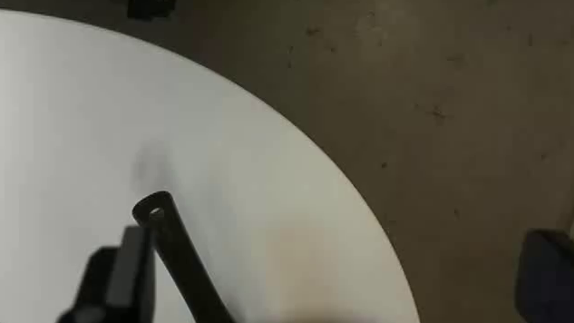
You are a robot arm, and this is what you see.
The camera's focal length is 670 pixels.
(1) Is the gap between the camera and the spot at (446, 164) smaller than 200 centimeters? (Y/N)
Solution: Y
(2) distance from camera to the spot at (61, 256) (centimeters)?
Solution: 52.9 centimeters
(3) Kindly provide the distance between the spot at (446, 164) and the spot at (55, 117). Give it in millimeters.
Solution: 1306 millimeters
